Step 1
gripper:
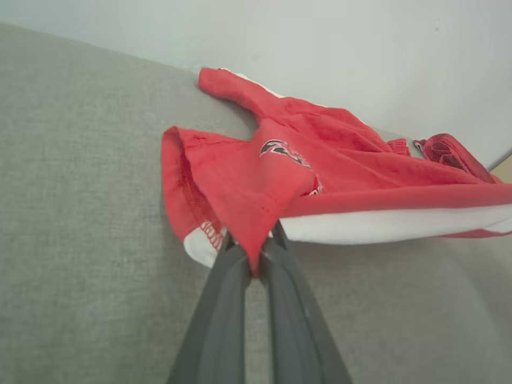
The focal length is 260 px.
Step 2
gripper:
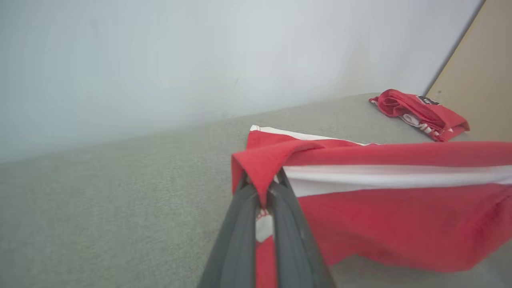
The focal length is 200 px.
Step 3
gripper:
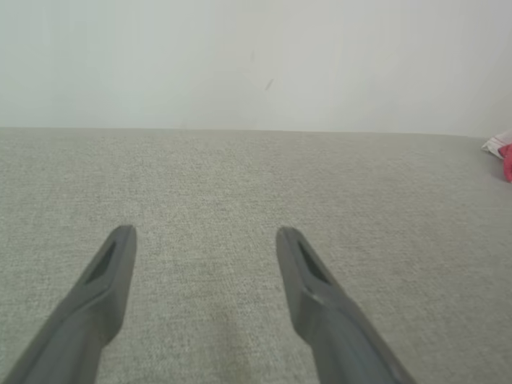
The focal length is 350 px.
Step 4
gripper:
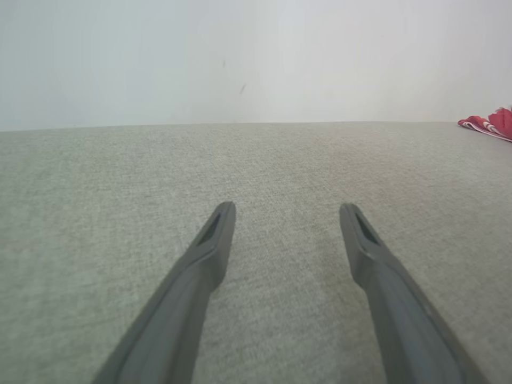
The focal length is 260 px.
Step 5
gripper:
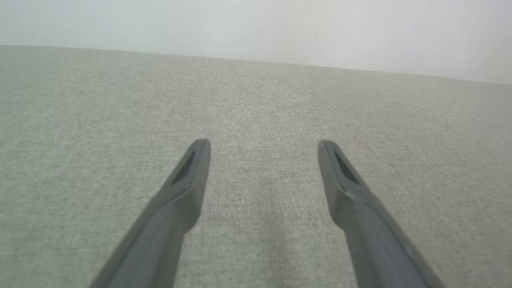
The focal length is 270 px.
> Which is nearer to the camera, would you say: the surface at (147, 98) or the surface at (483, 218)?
The surface at (483, 218).
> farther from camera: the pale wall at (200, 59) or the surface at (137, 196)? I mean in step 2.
The pale wall at (200, 59).
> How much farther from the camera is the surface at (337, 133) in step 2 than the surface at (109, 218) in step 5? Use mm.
258 mm.
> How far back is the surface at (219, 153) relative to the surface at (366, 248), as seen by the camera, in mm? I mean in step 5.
About 111 mm.
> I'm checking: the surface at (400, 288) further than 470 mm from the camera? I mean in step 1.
No.
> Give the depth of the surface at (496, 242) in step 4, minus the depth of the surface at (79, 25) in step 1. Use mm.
-265 mm.
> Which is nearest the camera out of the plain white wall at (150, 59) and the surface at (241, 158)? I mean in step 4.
The surface at (241, 158).
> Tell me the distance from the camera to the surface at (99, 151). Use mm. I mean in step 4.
About 168 mm.
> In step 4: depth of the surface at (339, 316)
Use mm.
About 85 mm.
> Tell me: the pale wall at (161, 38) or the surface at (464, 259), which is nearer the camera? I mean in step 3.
The surface at (464, 259).
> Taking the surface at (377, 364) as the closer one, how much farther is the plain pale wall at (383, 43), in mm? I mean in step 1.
About 415 mm.
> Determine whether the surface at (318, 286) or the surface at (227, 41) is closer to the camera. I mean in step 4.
The surface at (318, 286).
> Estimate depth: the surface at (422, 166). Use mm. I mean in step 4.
About 208 mm.
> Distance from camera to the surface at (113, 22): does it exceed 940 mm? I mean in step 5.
No.
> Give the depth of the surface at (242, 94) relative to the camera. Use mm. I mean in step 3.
About 532 mm.
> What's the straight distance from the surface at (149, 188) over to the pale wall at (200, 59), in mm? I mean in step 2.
About 339 mm.
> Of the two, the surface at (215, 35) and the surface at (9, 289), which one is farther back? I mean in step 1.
The surface at (215, 35).
